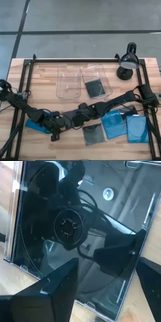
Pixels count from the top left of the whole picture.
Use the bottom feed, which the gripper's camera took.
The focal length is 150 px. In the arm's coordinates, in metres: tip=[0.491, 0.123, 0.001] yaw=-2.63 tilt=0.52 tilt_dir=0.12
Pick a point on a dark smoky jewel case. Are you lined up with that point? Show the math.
Dark smoky jewel case: pixel (76, 219)
Going straight down, the gripper lands at: (114, 264)
Offset right in the picture ≈ -0.035 m
Offset up in the picture ≈ 0.034 m
Picture right, in the arm's axes = (cos(yaw), sin(yaw)) = (cos(-2.63), sin(-2.63)) = (-0.872, -0.490)
Picture up, in the arm's axes = (-sin(yaw), cos(yaw)) = (0.490, -0.872)
Move = offset right × picture right + offset up × picture up = -0.035 × (-0.872, -0.490) + 0.034 × (0.490, -0.872) = (0.047, -0.012) m
Goal = tip + move = (0.491, 0.123) + (0.047, -0.012) = (0.538, 0.111) m
Distance to move = √(0.047² + (-0.012)²) = 0.049 m
Lined up (within 0.02 m)? 0.049 ≥ 0.02, so no
